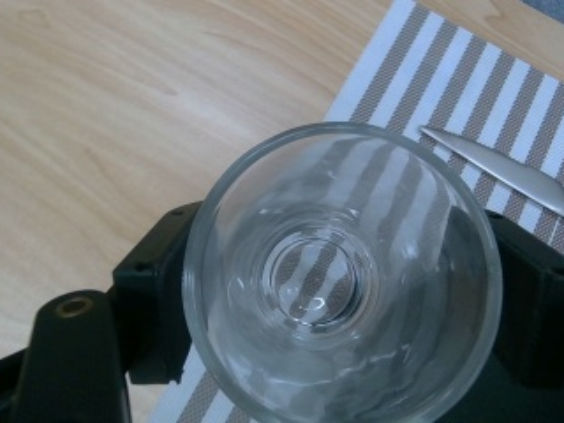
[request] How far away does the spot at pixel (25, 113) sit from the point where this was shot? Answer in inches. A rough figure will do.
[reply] 9 in
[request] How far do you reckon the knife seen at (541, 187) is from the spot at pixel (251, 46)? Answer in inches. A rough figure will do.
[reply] 8 in
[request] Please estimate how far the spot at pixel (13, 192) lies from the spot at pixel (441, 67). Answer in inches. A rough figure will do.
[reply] 11 in
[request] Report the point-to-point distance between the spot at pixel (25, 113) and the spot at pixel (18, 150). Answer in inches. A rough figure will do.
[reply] 1 in
